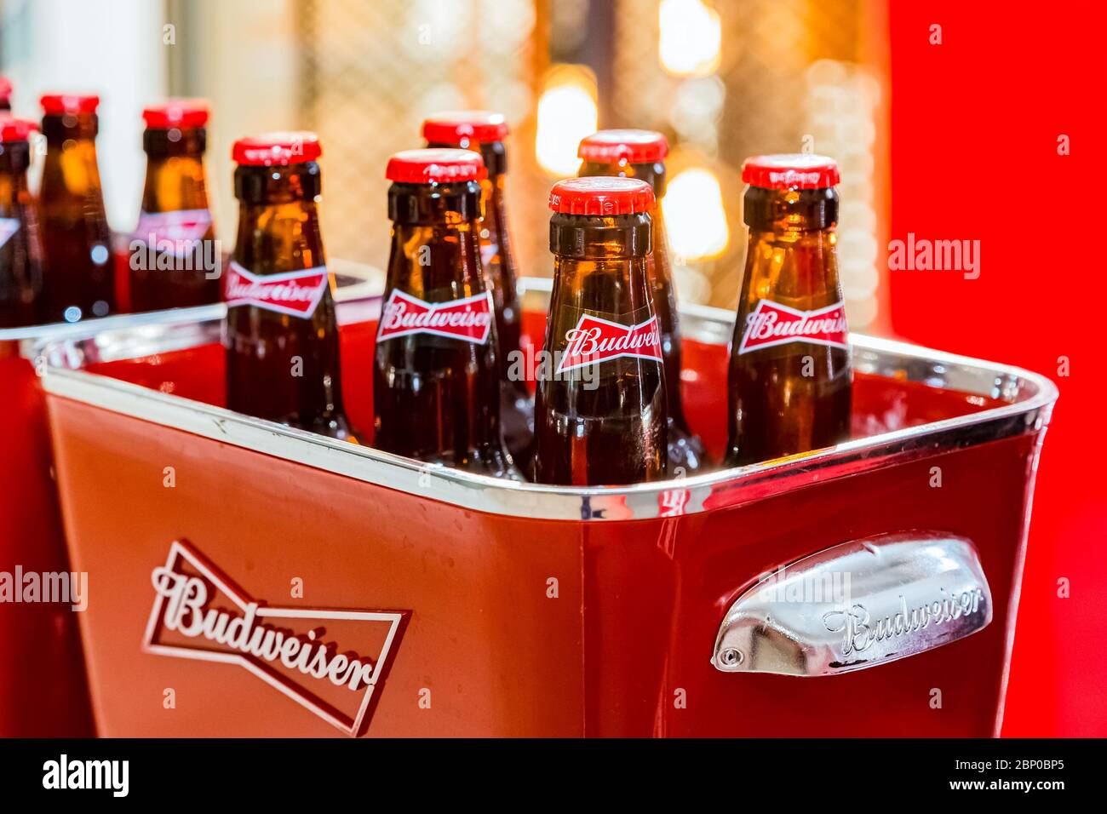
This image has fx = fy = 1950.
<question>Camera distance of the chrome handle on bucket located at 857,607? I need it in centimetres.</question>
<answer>57.3cm</answer>
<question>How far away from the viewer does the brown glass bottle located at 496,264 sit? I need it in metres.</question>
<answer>0.720m</answer>
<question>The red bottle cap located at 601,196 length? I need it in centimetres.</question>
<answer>3.0cm</answer>
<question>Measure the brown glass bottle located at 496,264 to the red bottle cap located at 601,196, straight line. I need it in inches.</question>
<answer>6.1in</answer>
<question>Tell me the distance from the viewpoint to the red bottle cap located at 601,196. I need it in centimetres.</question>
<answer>56.8cm</answer>
